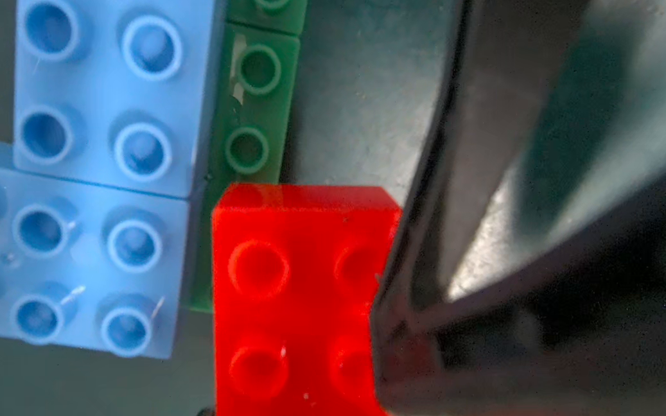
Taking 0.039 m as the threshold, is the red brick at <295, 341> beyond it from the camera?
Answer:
yes
